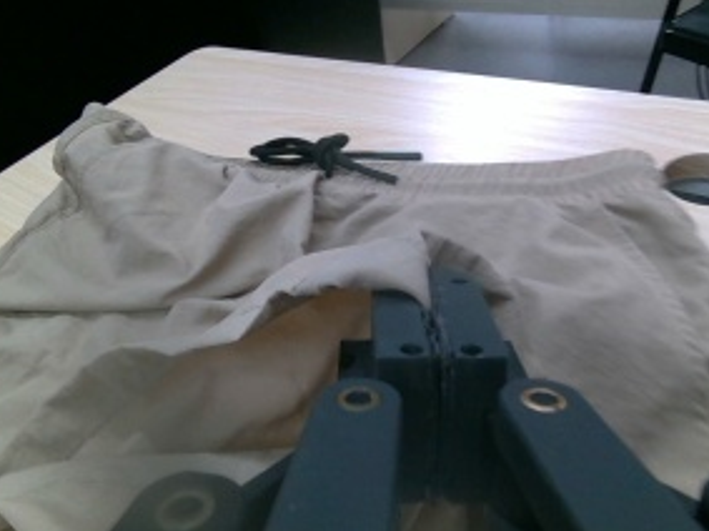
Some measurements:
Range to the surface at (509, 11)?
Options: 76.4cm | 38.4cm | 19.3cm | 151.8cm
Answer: 151.8cm
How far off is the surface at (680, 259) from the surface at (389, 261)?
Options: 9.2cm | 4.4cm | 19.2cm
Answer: 19.2cm
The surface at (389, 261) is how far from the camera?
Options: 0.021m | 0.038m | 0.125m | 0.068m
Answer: 0.125m
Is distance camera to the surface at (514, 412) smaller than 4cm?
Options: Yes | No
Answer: No
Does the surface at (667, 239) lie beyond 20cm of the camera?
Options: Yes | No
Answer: Yes
